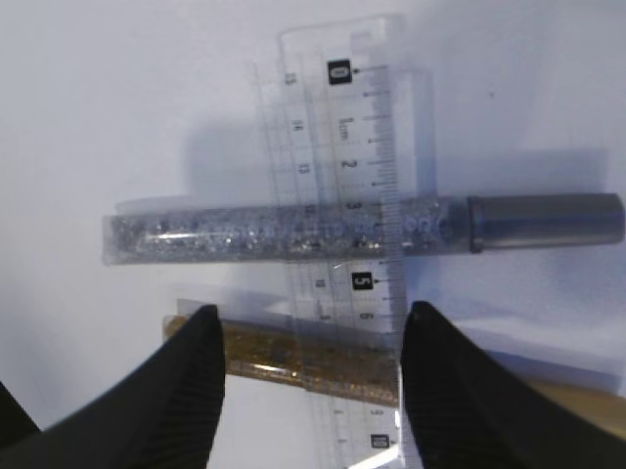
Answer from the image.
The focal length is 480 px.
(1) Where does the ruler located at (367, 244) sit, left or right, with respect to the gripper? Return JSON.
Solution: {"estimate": "right"}
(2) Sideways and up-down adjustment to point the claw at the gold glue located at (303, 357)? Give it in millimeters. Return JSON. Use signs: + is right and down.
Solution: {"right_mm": -2, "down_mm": 22}
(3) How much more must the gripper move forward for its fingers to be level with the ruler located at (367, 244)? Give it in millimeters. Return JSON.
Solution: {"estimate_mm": 9}
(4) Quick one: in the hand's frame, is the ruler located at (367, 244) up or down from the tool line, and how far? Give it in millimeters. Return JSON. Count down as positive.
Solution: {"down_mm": -16}
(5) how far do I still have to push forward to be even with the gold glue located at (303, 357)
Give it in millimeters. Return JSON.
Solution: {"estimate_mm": 10}
